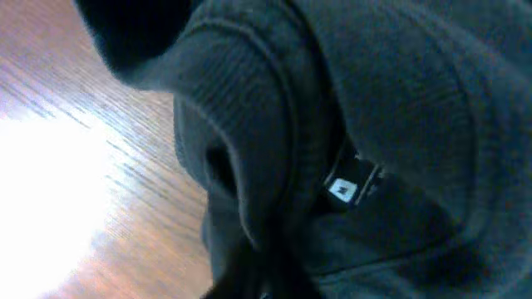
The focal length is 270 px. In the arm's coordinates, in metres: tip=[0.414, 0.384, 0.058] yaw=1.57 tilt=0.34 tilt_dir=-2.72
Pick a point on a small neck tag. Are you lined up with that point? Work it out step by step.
Small neck tag: pixel (349, 187)
Spot straight below the gripper: (280, 195)
Error right in the picture: about 0.036 m
Error up in the picture: about 0.011 m
Picture right, in the arm's axes = (cos(yaw), sin(yaw)) = (cos(1.57), sin(1.57)) = (0.001, 1.000)
Picture up, in the arm's axes = (-sin(yaw), cos(yaw)) = (-1.000, 0.001)
Move = error right * picture right + error up * picture up = 0.036 * (0.001, 1.000) + 0.011 * (-1.000, 0.001) = (-0.011, 0.036) m
Goal = tip + move = (0.414, 0.384) + (-0.011, 0.036) = (0.403, 0.420) m
Length of the move = sqrt((-0.011)^2 + 0.036^2) = 0.038 m
Lined up (within 0.02 m)? 0.038 >= 0.02, so no
